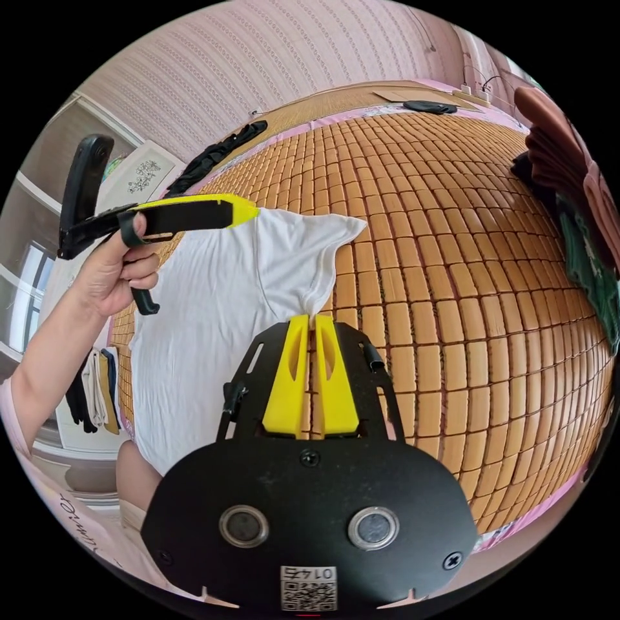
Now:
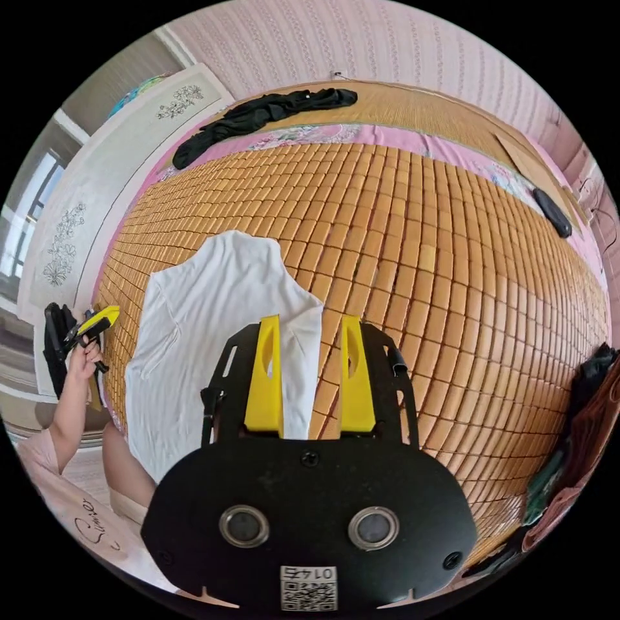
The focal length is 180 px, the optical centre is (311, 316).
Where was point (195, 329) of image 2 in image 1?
[183, 278]
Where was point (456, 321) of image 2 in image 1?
[334, 177]
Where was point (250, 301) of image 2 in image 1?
[214, 240]
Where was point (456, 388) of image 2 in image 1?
[352, 199]
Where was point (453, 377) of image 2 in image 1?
[345, 196]
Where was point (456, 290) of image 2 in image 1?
[330, 167]
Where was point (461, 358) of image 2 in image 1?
[347, 187]
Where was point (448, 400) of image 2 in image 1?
[350, 207]
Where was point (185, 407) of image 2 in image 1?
[175, 336]
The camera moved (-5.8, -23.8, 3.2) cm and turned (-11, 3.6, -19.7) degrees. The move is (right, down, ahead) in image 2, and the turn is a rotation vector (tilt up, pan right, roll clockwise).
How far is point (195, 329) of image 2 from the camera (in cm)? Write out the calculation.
Match in image 1: (183, 278)
Lens distortion: too large to triangulate
Estimated depth ≈ 23.7 cm
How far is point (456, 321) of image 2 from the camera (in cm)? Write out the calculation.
Match in image 1: (334, 177)
Lens distortion: too large to triangulate
Estimated depth ≈ 16.0 cm
